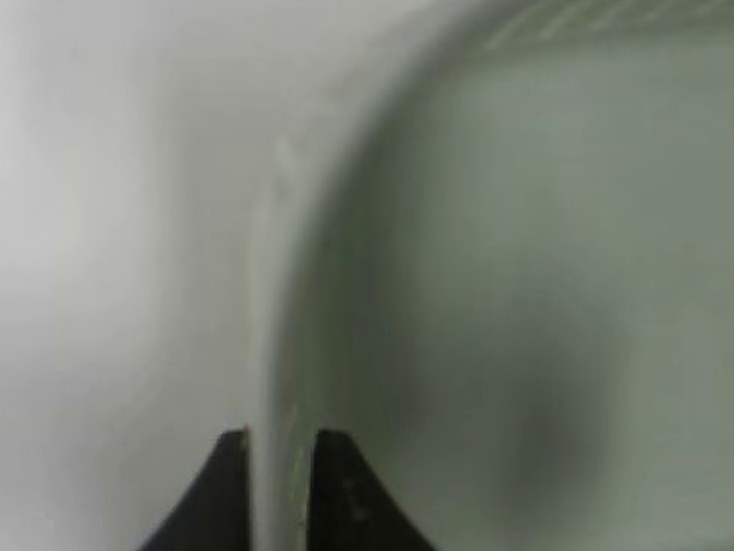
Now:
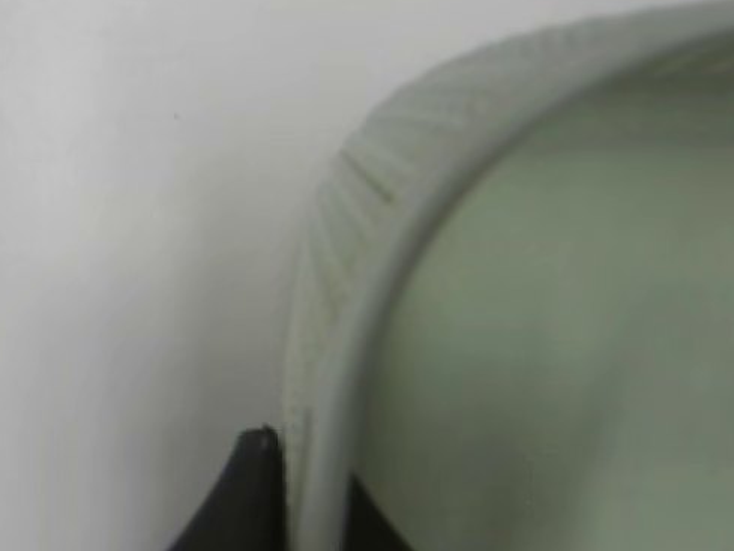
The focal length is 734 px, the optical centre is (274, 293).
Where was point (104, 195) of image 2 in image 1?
out of view
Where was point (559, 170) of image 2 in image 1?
out of view
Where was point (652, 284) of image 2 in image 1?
out of view
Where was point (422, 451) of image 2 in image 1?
out of view
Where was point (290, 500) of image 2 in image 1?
on the gripper
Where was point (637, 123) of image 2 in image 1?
out of view
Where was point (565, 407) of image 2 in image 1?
out of view
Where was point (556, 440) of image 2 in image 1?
out of view
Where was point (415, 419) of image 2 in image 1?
out of view
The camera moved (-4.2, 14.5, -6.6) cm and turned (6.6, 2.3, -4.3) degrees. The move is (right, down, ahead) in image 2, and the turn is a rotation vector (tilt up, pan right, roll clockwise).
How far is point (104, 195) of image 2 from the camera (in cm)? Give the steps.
Match in image 1: out of view, so can't triangulate
Depth by eye: about 22.6 cm
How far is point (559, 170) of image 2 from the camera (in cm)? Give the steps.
Match in image 1: out of view, so can't triangulate
Depth by eye: about 18.5 cm
